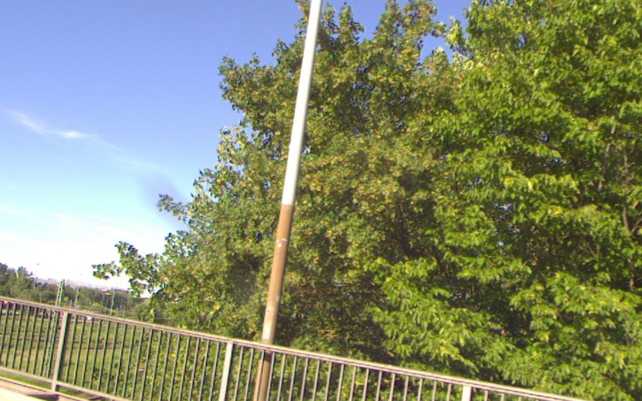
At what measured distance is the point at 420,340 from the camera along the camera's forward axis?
6710 millimetres

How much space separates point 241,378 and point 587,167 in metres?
5.18

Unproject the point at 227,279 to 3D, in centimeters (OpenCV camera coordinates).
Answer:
(-118, 96, 864)

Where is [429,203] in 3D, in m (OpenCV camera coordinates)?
(1.33, 0.03, 8.46)

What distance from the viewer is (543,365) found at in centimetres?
760

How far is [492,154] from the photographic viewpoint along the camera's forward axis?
24.5ft

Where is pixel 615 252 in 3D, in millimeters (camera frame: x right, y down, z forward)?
(3437, 583, 7966)

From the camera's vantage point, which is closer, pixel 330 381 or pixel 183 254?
pixel 330 381

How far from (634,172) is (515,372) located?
239 centimetres

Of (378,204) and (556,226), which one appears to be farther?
(378,204)

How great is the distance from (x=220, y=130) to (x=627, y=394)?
439 inches

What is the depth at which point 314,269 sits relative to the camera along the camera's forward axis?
25.5 feet

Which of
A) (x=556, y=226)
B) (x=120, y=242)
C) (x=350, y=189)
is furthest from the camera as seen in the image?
(x=120, y=242)

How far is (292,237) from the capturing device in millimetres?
7205

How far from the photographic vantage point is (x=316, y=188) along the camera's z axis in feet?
26.6

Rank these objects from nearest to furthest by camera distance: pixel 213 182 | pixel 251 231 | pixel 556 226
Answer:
pixel 556 226, pixel 251 231, pixel 213 182

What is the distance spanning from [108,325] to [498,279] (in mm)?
4282

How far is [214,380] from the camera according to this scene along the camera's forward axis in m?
7.81

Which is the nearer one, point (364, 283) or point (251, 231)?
point (364, 283)

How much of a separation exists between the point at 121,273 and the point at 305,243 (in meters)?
6.48

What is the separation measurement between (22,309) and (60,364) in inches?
40.1

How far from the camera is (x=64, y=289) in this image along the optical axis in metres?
75.0

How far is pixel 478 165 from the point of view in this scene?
697cm
